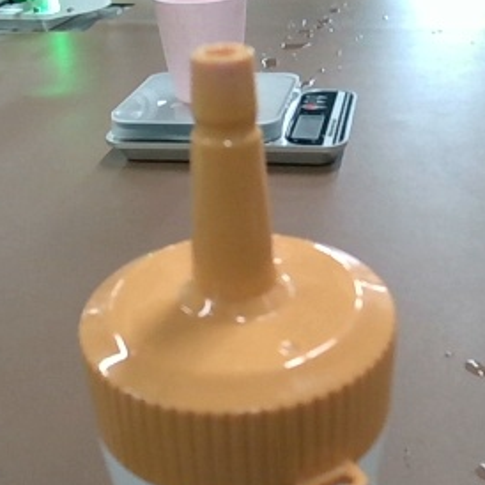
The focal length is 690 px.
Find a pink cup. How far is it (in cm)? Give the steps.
Location: (204, 11)
Opposite edges: (163, 47), (245, 32)
Span in the image = √((245 - 163)² + (47 - 32)²) = 83 px
Physical span ≈ 6.6 cm
Distance from the camera = focal length · physical span / span in the image = 690 · 6.6 / 83 = 54.9 cm
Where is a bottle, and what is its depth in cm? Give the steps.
Location: (239, 346)
Opposite edges: (94, 399), (388, 399)
Span in the image = 388 - 94 = 294 px
Physical span ≈ 4.6 cm
Distance from the camera = focal length · physical span / span in the image = 690 · 4.6 / 294 = 10.8 cm
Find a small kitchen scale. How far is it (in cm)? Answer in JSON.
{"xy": [307, 124], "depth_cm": 57.5}
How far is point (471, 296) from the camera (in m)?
0.390
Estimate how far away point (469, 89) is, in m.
0.686
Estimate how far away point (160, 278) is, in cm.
11.5
